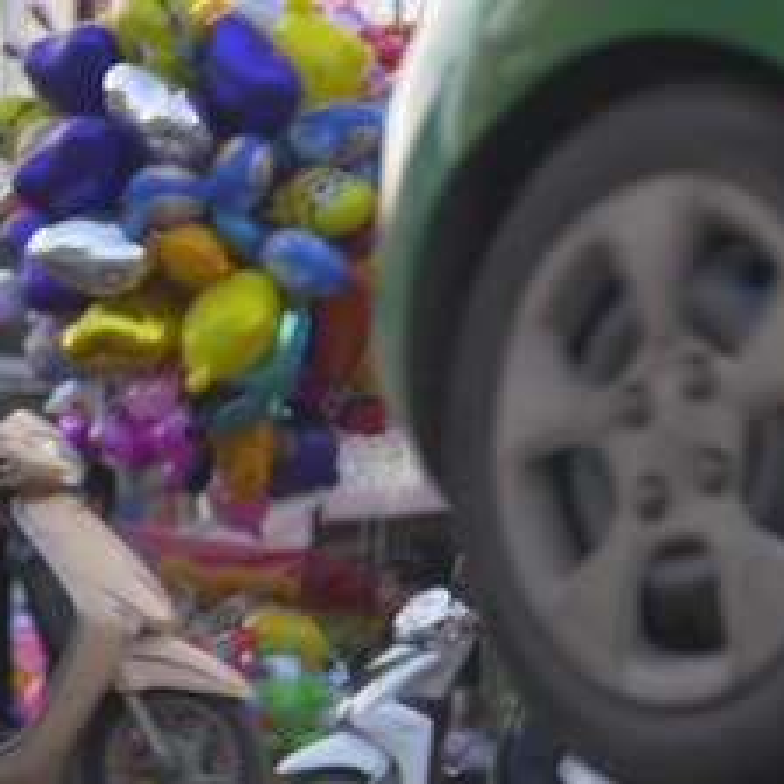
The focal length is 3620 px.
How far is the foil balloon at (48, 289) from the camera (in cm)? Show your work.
Endpoints: (19, 263), (80, 308)
Physical size ≈ 33.9 cm
Size in the image = √((80 - 19)² + (308 - 263)²) = 76 px
Distance from the camera = focal length × physical size / size in the image = 3620 × 33.9 / 76 = 1614.7 cm
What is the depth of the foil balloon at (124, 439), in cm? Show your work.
Endpoints: (95, 431), (155, 455)
Physical size ≈ 29.4 cm
Size in the image = √((155 - 95)² + (455 - 431)²) = 65 px
Distance from the camera = focal length × physical size / size in the image = 3620 × 29.4 / 65 = 1637.4 cm
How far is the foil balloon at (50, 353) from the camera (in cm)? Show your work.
Endpoints: (37, 313), (53, 384)
Physical size ≈ 34.0 cm
Size in the image = √((53 - 37)² + (384 - 313)²) = 73 px
Distance from the camera = focal length × physical size / size in the image = 3620 × 34.0 / 73 = 1686.0 cm
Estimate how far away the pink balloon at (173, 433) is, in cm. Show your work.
Endpoints: (174, 408), (174, 461)
Physical size ≈ 24.1 cm
Size in the image = 461 - 408 = 53 px
Distance from the camera = focal length × physical size / size in the image = 3620 × 24.1 / 53 = 1646.1 cm
